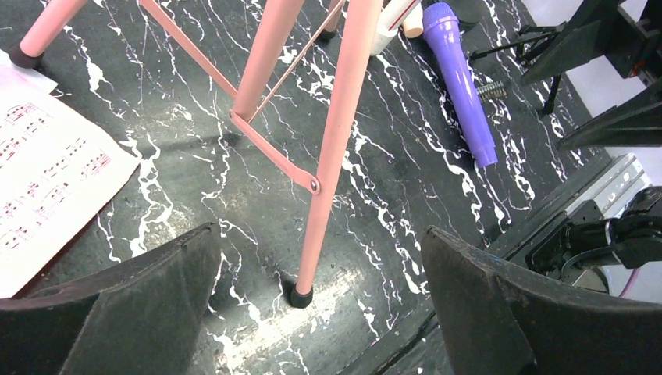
[request] Would nudging the beige microphone at column 414, row 29 a little to the right in the camera's view make the gap between the beige microphone at column 414, row 29 and the gripper smaller or larger?
[reply] larger
[request] Trimming one side off the image so that the purple microphone at column 439, row 19 is cut out, which side goes, the left or right?
[reply] right
